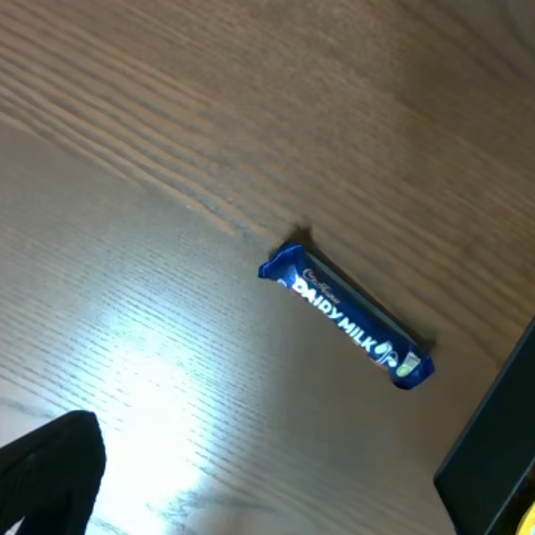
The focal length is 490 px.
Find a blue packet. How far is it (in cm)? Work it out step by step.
Position in the image: (294, 268)
Edge pixels: (274, 254), (426, 376)
Size in pixels = √((426 - 274)² + (376 - 254)²) = 195 px
Physical size ≈ 14.2 cm
Depth = focal length · physical size / size in pixels = 490 · 14.2 / 195 = 35.7 cm
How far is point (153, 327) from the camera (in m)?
0.359
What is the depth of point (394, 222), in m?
0.359
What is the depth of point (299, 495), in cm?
38.4
